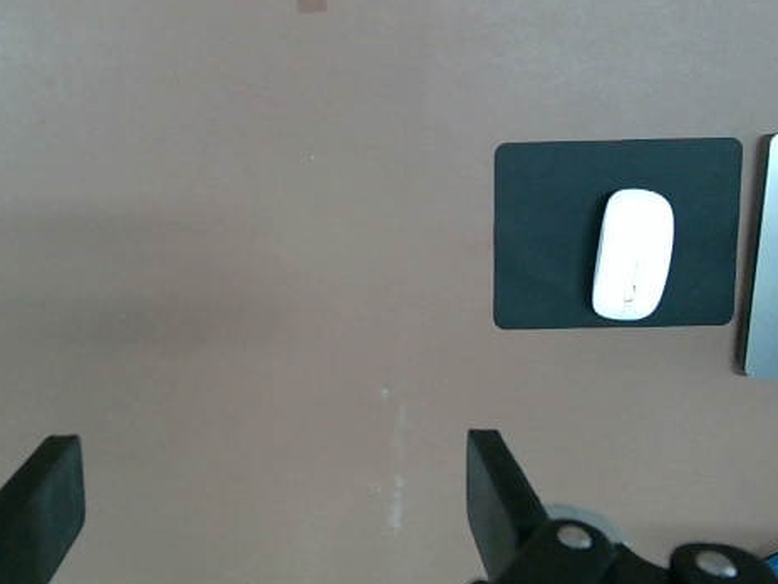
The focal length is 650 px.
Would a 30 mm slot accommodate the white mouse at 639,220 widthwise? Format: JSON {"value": false}
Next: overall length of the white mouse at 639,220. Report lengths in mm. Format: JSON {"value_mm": 111}
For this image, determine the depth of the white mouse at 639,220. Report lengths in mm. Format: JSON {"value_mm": 534}
